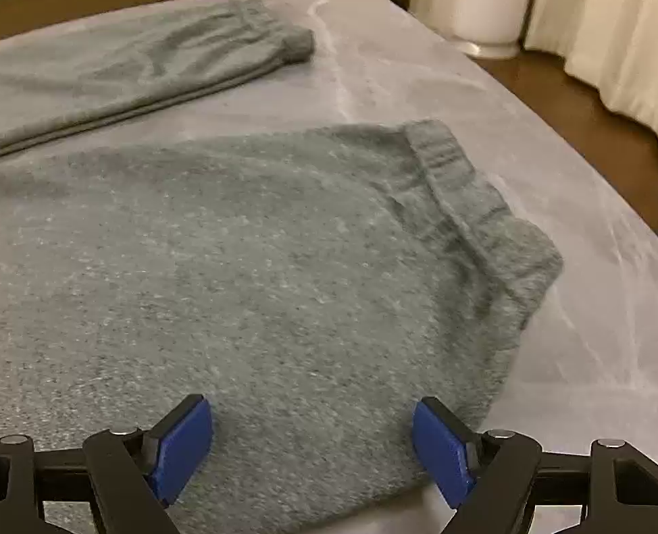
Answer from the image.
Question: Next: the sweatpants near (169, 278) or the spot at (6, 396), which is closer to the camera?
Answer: spot at (6, 396)

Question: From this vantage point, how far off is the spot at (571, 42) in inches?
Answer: 58.6

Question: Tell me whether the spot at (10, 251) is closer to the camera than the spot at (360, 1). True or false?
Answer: True.

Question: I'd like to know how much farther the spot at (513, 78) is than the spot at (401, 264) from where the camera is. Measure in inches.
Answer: 50.5

